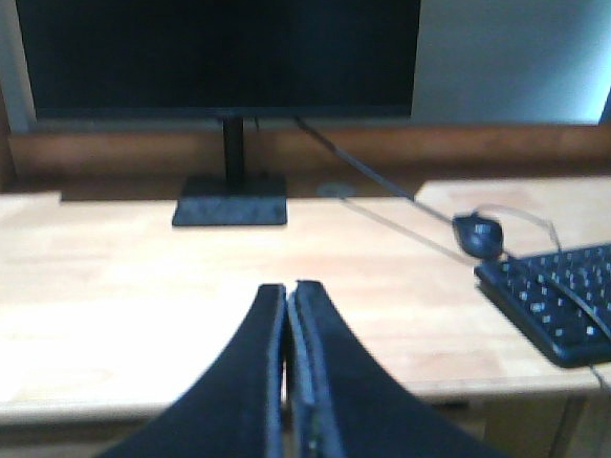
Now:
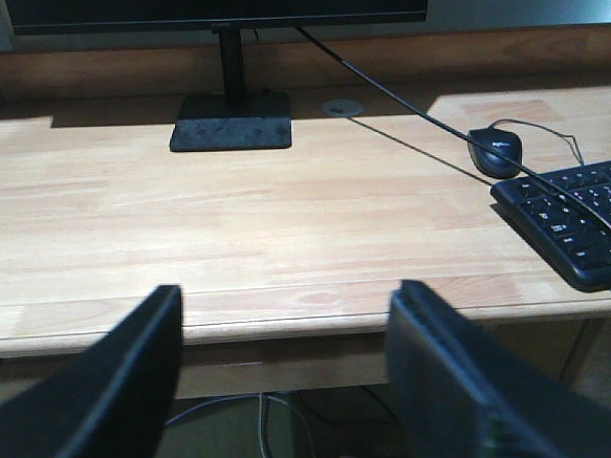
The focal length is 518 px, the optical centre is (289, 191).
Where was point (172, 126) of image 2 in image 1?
[175, 204]
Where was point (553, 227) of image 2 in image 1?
[533, 307]
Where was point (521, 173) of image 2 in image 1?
[503, 255]
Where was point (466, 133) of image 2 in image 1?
[451, 217]
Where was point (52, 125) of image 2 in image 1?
[61, 200]
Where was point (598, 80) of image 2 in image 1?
[574, 172]
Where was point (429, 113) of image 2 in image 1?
[416, 197]
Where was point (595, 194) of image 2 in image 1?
[571, 277]
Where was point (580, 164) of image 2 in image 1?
[557, 248]
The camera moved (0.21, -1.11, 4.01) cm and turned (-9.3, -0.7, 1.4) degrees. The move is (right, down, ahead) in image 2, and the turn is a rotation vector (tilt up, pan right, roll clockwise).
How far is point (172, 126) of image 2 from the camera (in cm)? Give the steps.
Same point in image 1: (175, 204)
Lens distortion: small
With the camera's turn undone = (175, 204) rotated by (9.3, 0.7, -1.4) degrees = (180, 122)
Disparity in x = 180 - 172 = 8 px, too small to triangulate
Depth by eye ≈ 81.4 cm
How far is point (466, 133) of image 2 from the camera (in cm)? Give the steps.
Same point in image 1: (451, 217)
Lens distortion: small
With the camera's turn undone = (451, 217) rotated by (9.3, 0.7, -1.4) degrees = (458, 128)
Disparity in x = 458 - 466 = -8 px, too small to triangulate
Depth by eye ≈ 76.9 cm
